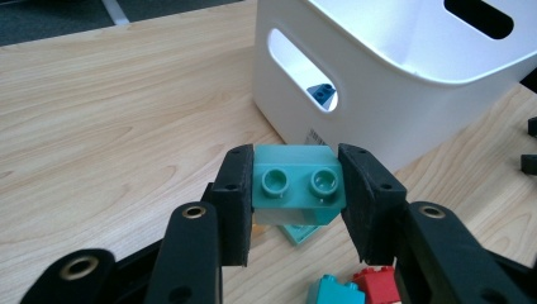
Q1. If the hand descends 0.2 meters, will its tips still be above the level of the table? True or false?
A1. false

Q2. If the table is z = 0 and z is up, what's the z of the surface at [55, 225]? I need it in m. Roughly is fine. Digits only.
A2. 0.00

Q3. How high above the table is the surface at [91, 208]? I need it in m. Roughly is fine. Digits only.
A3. 0.00

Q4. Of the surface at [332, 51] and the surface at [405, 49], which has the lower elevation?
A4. surface at [405, 49]

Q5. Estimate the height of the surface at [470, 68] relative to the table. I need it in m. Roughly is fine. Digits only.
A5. 0.06

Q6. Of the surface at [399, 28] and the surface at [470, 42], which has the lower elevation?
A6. surface at [399, 28]

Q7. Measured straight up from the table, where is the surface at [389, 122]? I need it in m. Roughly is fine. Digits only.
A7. 0.11

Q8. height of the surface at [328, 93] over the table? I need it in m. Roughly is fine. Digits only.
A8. 0.04

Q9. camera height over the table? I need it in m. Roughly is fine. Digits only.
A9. 0.23

